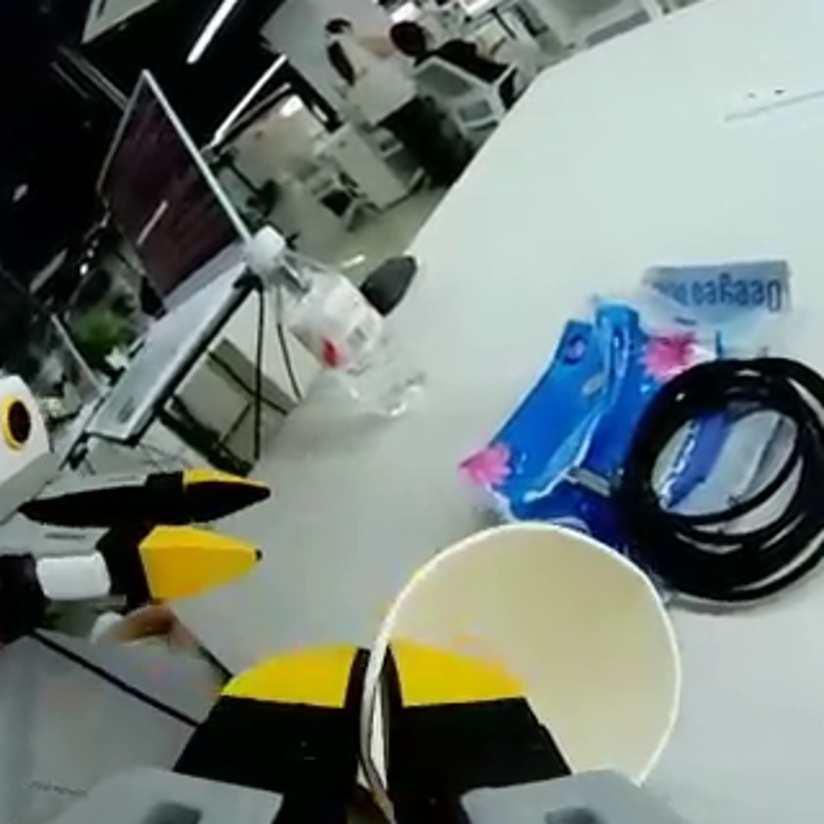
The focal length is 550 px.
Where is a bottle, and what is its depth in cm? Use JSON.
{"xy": [328, 312], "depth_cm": 38.9}
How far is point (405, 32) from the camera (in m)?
2.407
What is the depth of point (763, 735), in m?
0.116
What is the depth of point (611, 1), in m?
1.839
